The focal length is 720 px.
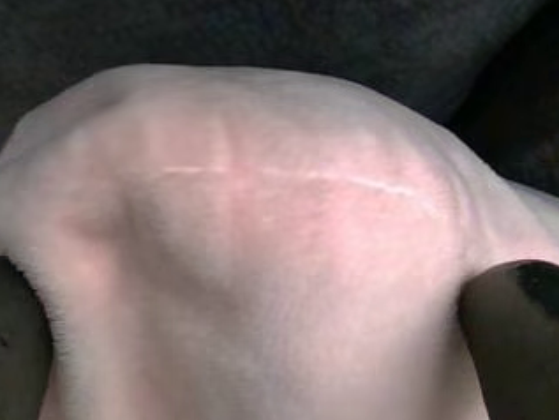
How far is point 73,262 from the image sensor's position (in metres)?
0.086

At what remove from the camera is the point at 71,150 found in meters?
0.085

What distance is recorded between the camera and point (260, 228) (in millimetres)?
84

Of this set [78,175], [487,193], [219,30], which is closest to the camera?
[78,175]

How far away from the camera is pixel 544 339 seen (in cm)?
8.3

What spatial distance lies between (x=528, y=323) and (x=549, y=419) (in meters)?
0.011

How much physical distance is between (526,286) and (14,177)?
0.212 ft

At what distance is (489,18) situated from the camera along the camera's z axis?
146 mm

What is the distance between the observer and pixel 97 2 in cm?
13.1

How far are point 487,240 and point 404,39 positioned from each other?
2.12 inches

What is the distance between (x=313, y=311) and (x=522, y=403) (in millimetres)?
27

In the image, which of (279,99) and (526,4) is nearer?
(279,99)

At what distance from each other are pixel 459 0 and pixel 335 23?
2.3cm

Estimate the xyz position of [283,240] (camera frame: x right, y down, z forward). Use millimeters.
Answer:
(0, 4, 85)

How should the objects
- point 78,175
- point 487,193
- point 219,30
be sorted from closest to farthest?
1. point 78,175
2. point 487,193
3. point 219,30

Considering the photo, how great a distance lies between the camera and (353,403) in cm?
9.4

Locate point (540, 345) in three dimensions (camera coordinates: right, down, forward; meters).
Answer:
(0.029, 0.015, 0.083)

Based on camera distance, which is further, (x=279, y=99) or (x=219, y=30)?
(x=219, y=30)

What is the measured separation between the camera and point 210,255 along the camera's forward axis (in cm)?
8.4

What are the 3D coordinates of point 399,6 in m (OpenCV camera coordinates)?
(0.021, -0.036, 0.130)

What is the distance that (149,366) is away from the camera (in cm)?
9.2

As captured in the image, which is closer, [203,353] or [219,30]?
[203,353]

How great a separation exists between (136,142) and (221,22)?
0.056m
